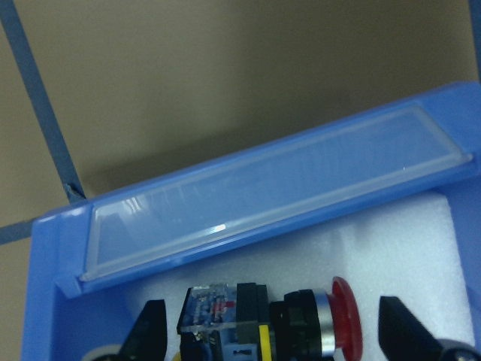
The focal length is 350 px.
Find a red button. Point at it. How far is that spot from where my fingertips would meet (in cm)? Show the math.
Where the fingertips would meet: at (269, 306), depth ≈ 16.0 cm
Red button: at (341, 328), depth ≈ 14.8 cm
Ahead = object depth − fingertip depth = 14.8 − 16.0 = -1.2 cm
Right of the fingertips ≈ 3.0 cm
Down from the fingertips ≈ 0.5 cm
Straight-line distance = √(ahead² + right² + down²) = √((-1.2)² + 3.0² + 0.5²) = 3.3 cm
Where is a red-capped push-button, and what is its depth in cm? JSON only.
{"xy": [301, 331], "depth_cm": 14.7}
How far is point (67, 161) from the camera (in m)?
0.192
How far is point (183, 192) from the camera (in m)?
0.146
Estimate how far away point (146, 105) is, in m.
0.187
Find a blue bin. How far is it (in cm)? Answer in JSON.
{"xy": [44, 300], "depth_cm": 13.1}
